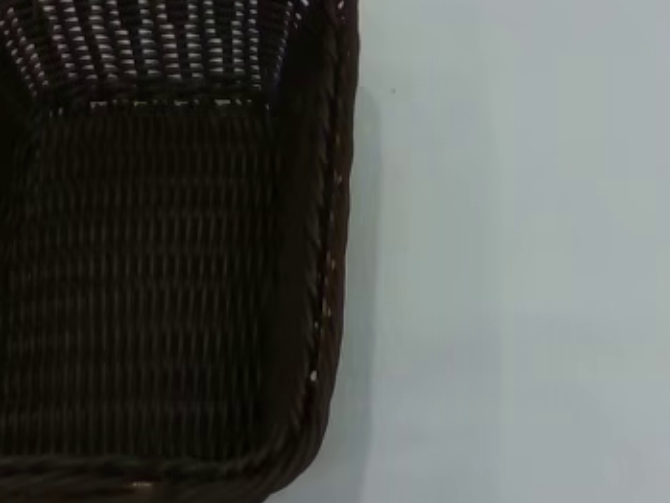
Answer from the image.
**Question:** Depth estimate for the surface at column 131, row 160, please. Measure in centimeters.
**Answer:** 59cm

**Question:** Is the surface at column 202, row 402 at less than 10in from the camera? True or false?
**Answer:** false

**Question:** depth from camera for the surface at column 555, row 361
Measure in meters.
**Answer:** 0.52m

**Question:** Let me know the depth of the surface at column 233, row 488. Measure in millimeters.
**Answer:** 412mm

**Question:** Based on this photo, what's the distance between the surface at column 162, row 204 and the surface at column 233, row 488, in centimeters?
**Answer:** 20cm

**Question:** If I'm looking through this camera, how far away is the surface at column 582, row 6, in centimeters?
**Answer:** 64cm

